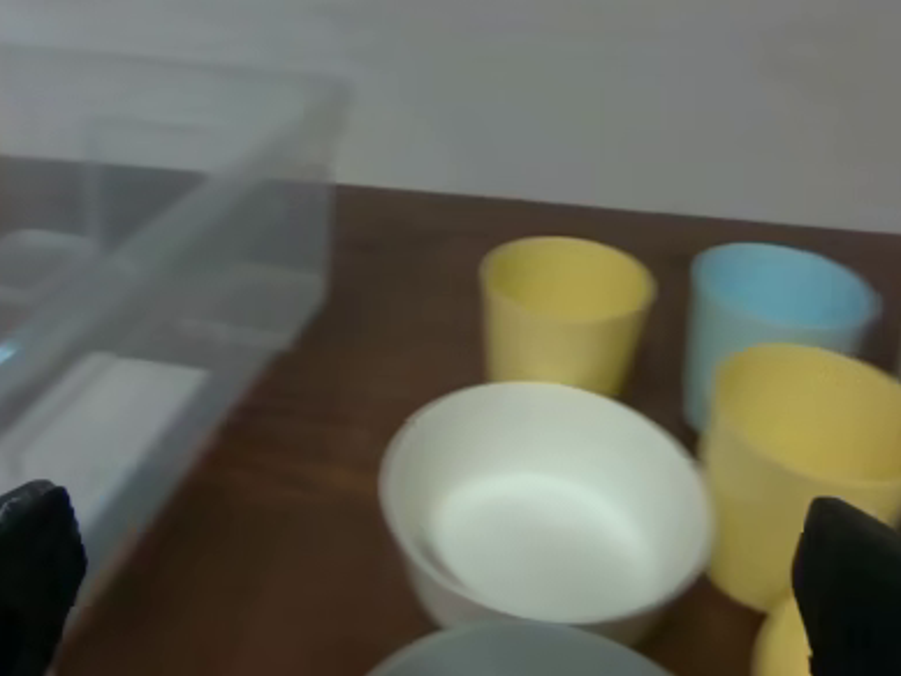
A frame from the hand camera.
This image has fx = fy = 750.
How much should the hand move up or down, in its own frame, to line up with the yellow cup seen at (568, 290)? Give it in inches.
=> It's 3.6 inches down in the gripper's frame.
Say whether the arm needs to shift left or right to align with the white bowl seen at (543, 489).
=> Right, judging by the image.
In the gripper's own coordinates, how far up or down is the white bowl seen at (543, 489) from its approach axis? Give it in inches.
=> Go 6.0 inches down.
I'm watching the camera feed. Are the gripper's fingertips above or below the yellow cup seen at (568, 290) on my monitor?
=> The gripper's fingertips appear below the yellow cup seen at (568, 290) in the photo.
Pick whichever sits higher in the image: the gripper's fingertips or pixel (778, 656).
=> In the image, the gripper's fingertips appear higher than pixel (778, 656).
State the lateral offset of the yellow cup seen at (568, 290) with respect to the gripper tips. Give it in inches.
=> 2.7 inches to the right, more or less.
